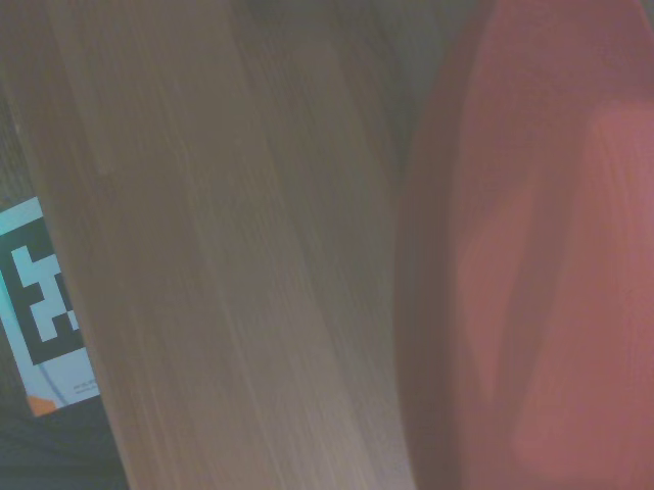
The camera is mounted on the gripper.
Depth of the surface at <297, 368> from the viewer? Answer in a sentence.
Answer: The camera is 312 mm from the surface at <297, 368>.
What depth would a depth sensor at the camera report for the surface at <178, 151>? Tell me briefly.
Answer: 321 mm or so.
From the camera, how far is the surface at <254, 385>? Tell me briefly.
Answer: 319 mm, roughly.
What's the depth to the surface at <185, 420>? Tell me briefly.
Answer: 331 mm from the camera.
